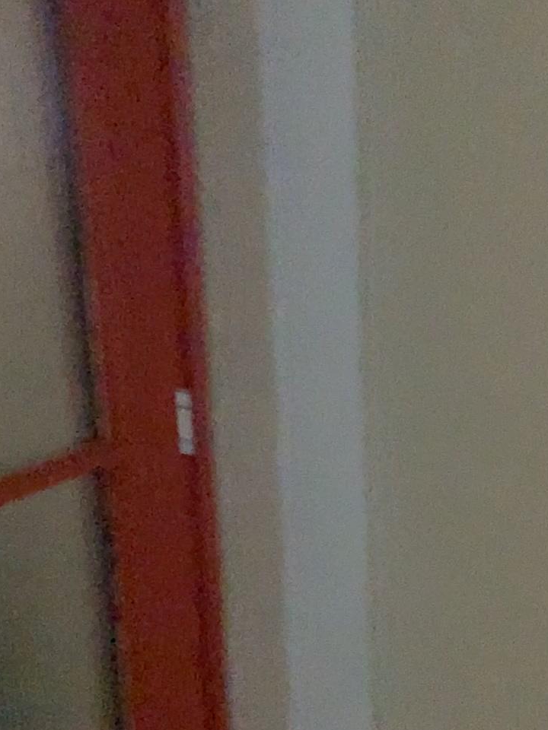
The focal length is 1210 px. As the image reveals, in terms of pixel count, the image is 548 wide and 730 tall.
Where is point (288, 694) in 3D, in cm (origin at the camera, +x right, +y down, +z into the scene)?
(2, 49, 179)

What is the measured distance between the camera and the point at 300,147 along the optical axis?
67.5 inches

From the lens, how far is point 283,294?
170 centimetres

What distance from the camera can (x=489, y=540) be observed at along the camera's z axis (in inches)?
71.9

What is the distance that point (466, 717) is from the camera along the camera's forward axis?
191 centimetres

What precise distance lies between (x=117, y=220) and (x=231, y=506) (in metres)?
0.44

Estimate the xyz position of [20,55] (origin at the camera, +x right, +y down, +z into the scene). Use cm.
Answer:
(-34, -42, 165)

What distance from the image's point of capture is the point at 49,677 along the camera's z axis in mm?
1851

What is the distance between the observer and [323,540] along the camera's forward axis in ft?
6.02

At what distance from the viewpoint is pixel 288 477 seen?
176 centimetres

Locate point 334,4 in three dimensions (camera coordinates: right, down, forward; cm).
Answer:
(9, -51, 174)

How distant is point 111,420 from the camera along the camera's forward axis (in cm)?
152

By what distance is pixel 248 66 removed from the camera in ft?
5.10
